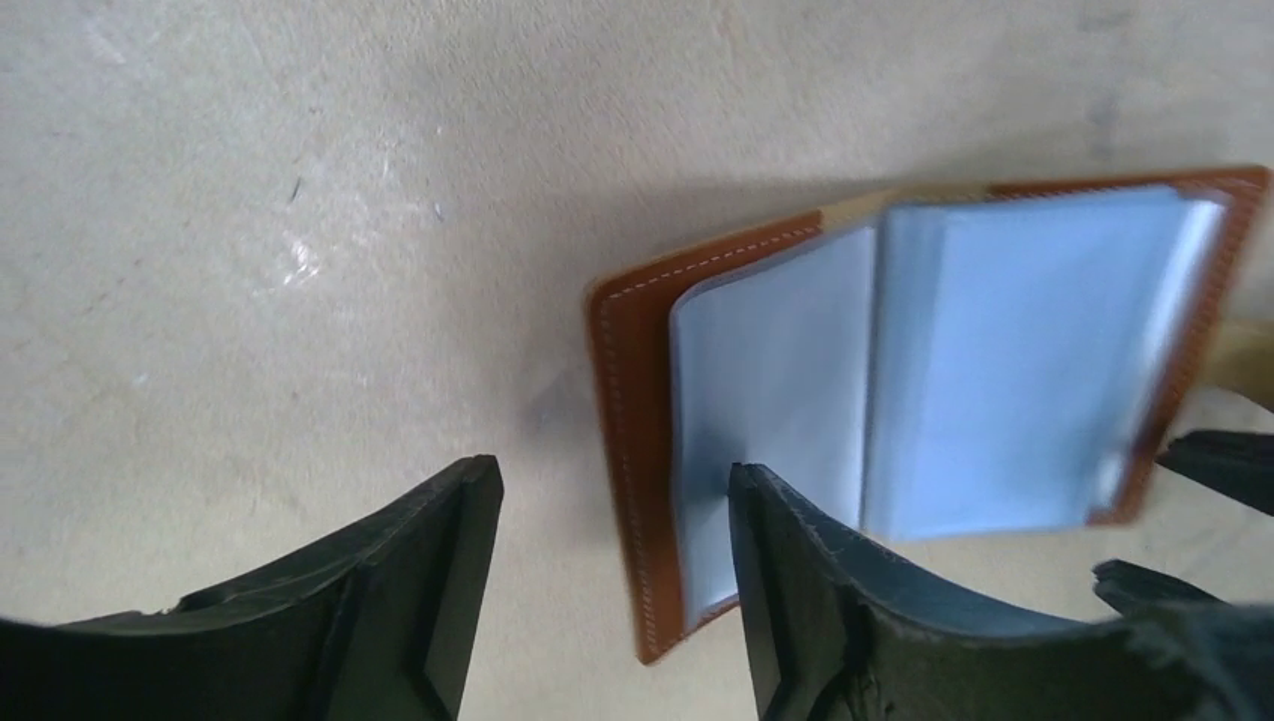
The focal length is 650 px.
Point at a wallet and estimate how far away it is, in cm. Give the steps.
Position in the image: (926, 344)
Opposite edges: (609, 472), (1224, 290)
Size in pixels = sqrt((1224 - 609)**2 + (472 - 290)**2) = 641 px
Physical size ~ 14.9 cm
Distance = focal length * physical size / size in pixels = 650 * 14.9 / 641 = 15.1 cm
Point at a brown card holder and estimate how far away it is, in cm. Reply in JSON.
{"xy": [630, 301], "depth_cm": 13.4}
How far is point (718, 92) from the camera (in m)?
0.14
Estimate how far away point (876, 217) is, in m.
0.15
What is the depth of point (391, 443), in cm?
16.7
